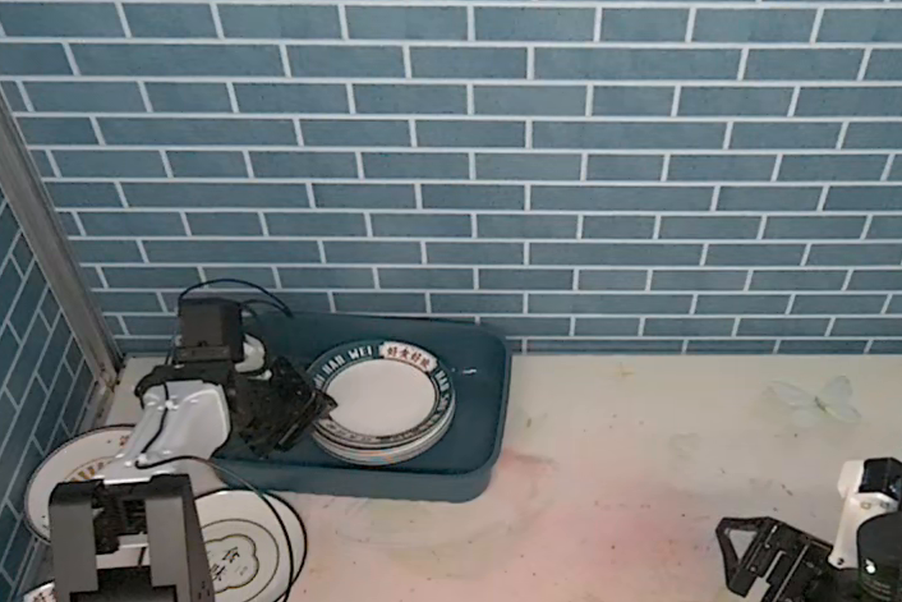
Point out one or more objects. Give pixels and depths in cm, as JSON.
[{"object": "teal plastic bin", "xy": [474, 348], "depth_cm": 120.3}]
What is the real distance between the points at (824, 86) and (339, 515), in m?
0.708
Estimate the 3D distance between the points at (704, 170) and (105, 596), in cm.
77.2
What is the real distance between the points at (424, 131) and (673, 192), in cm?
29.3
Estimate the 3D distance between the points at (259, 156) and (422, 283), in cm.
24.8
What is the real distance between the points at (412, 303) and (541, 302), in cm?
16.8
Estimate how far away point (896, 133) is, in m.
1.033
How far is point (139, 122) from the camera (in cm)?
102.7
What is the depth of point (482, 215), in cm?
111.5
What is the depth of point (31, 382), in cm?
111.4
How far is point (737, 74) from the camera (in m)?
0.983
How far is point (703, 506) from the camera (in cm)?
110.5
